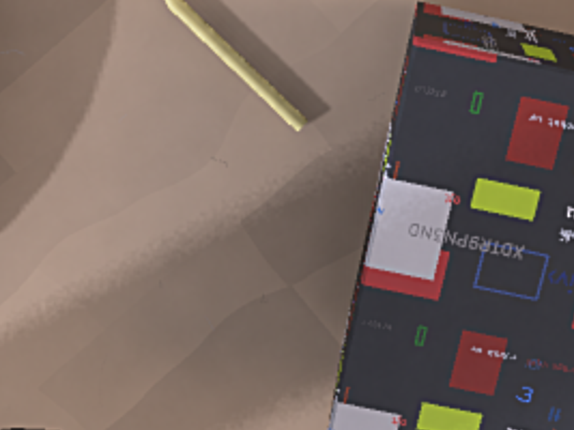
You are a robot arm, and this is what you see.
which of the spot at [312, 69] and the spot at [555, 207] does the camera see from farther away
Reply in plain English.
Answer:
It would be the spot at [312, 69].
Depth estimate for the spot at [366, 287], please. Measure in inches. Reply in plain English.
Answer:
I'd estimate 9.0 in.
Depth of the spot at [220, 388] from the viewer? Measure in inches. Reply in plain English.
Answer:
Somewhere near 11.7 in.
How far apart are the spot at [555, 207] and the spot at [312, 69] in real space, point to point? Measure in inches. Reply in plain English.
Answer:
approx 2.9 in
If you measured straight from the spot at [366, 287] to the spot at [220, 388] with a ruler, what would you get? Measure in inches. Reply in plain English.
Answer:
Looks like 3.2 in.
